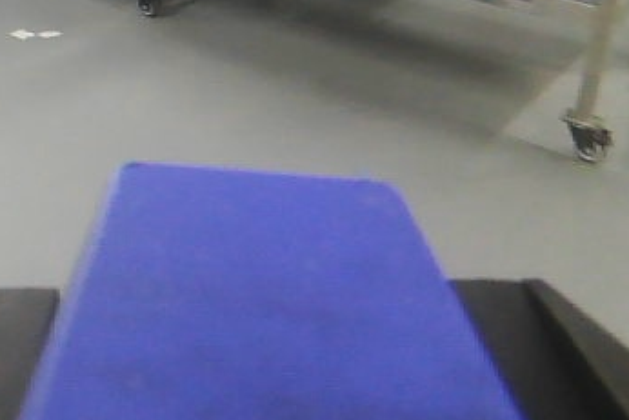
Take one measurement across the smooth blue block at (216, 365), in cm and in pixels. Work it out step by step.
Actual span ≈ 4.1 cm
Edge pixels: (39, 365), (493, 365)
Span in the image = 493 - 39 = 454 px
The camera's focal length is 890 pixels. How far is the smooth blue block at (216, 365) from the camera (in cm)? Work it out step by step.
Distance = focal length * actual span / span in the image = 890 * 4.1 / 454 = 8.0 cm
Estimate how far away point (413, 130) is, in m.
2.219
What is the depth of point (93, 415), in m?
0.074
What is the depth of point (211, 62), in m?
2.563
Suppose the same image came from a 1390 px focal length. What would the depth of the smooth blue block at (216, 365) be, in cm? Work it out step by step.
Distance = focal length * actual span / span in the image = 1390 * 4.1 / 454 = 12.6 cm
